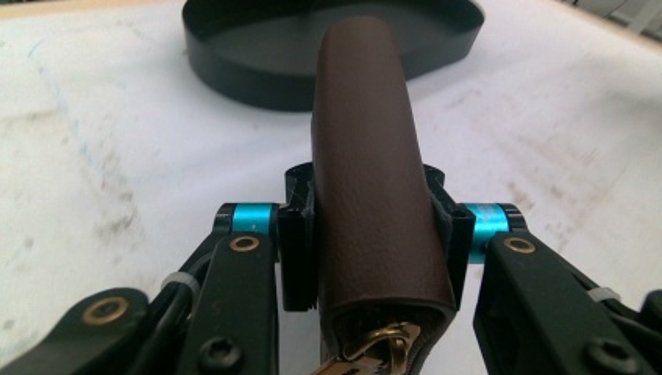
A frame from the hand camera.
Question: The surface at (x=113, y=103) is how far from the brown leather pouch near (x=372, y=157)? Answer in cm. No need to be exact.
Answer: 20

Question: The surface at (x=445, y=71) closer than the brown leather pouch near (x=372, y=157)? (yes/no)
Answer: No

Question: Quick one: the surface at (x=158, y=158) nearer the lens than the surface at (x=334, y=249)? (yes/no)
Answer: No

